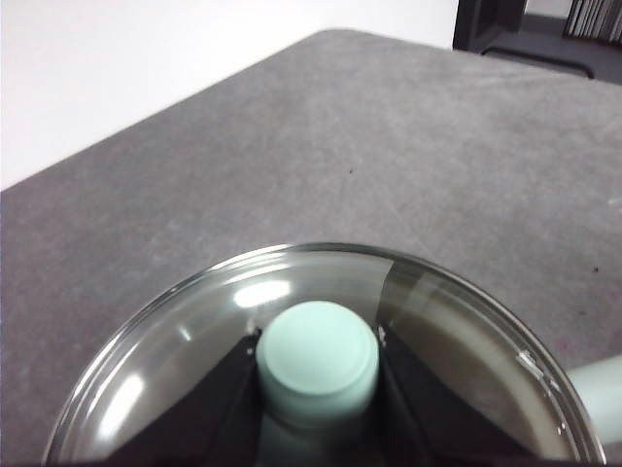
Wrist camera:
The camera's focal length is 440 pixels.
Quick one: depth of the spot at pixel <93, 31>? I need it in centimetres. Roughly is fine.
48 cm.
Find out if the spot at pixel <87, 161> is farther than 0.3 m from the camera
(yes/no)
Yes.
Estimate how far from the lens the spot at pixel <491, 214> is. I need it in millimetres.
420 mm.
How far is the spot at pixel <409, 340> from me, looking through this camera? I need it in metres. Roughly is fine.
0.16 m.
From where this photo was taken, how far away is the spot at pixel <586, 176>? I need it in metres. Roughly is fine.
0.46 m.
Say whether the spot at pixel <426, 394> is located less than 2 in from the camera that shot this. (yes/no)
No.
